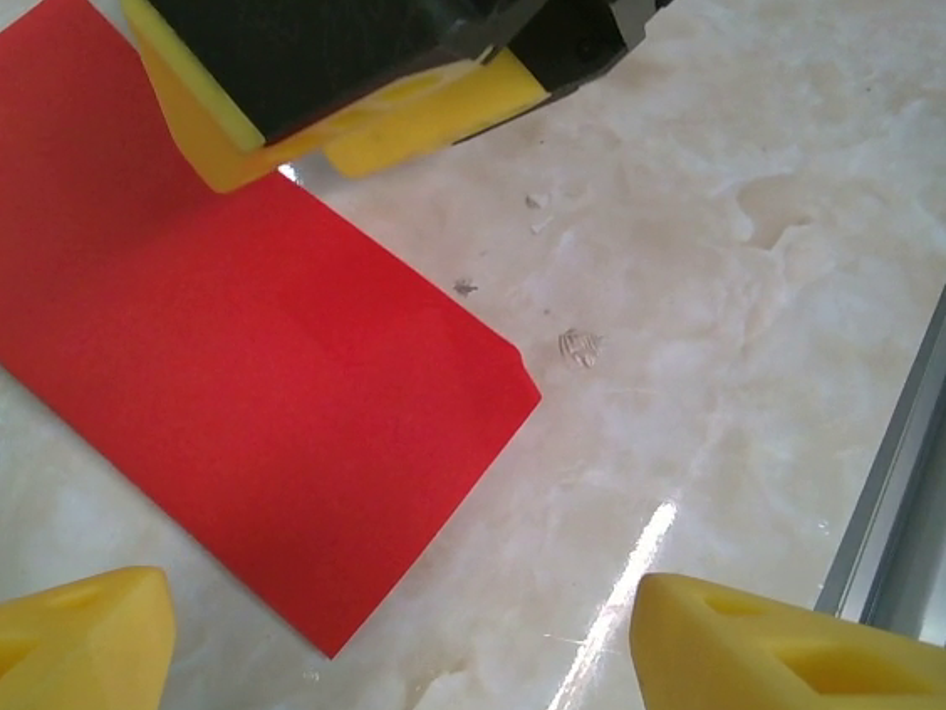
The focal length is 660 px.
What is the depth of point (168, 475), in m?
0.176
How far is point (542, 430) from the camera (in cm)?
20.3
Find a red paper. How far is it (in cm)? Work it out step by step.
Location: (272, 376)
Opposite edges: (71, 424), (283, 179)
Size in the image = √((283 − 71)² + (424 − 179)²) = 324 px
True size ≈ 10.0 cm
Depth = focal length × true size / size in the image = 660 × 10.0 / 324 = 20.4 cm
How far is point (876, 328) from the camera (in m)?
0.245
